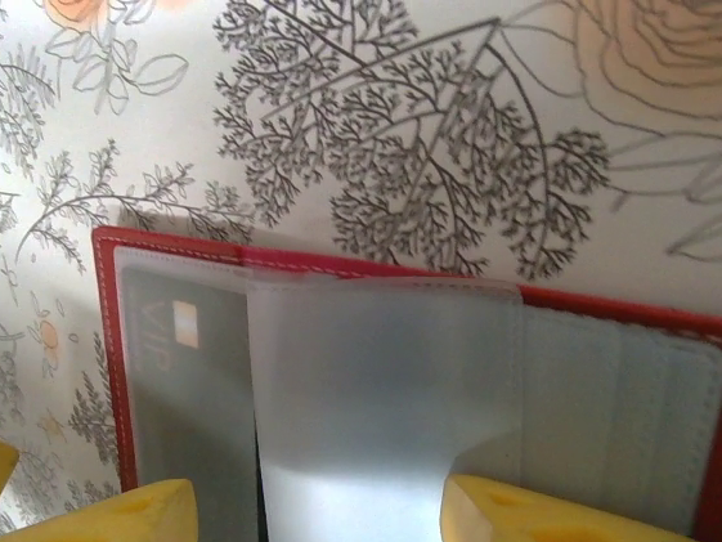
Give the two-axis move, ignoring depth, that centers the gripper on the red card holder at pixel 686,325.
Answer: Right by 5 centimetres, then up by 4 centimetres
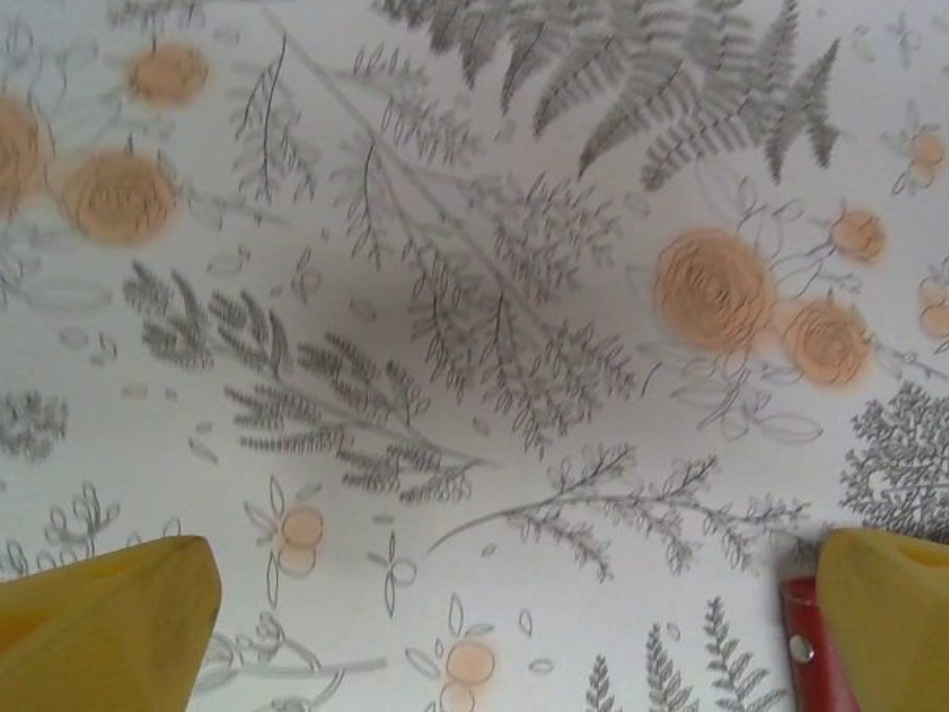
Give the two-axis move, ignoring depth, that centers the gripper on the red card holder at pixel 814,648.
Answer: Right by 4 centimetres, then down by 1 centimetre
